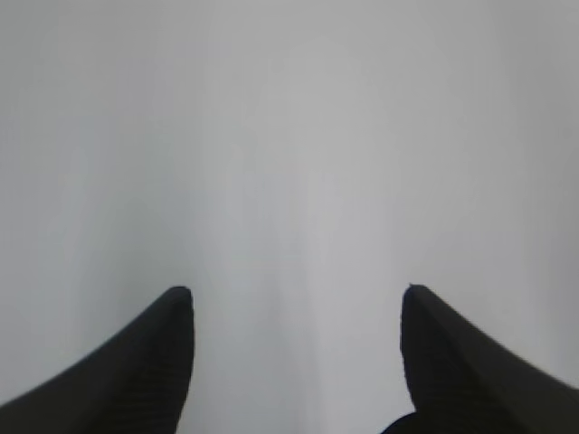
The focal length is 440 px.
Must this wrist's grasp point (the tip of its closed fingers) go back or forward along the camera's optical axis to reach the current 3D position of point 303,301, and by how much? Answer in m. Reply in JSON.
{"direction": "forward", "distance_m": 0.193}

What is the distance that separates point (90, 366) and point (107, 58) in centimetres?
34.7

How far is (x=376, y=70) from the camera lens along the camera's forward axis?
1.233 ft

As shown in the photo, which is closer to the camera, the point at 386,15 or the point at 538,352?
the point at 538,352

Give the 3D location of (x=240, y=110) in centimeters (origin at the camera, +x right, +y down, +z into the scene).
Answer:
(-4.0, -7.4, 36.0)

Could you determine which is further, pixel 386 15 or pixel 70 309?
pixel 386 15

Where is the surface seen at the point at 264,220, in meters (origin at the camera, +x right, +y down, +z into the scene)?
(-0.019, 0.013, 0.332)

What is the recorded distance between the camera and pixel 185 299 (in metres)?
0.11

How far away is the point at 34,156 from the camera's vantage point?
0.34 meters

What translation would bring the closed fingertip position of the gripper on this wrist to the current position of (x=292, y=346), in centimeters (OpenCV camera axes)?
(0.0, 6.7, 18.4)

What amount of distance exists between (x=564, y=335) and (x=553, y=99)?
0.19 meters

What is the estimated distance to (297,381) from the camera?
0.976 feet

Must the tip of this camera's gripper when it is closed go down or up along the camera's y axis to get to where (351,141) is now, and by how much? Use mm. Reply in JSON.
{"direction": "up", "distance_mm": 80}

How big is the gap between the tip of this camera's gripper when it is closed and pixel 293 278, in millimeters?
199

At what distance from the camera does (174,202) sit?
0.33m

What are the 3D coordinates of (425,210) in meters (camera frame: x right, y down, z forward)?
(0.103, 0.006, 0.337)

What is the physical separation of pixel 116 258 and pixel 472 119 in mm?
295

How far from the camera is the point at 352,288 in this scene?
0.32 metres

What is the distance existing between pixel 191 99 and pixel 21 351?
0.22m

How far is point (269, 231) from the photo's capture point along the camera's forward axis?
329 mm

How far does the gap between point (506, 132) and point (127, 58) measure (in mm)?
315

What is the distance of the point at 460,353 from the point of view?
0.277 feet

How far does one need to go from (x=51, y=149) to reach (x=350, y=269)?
246 millimetres

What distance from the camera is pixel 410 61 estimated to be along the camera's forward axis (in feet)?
1.24
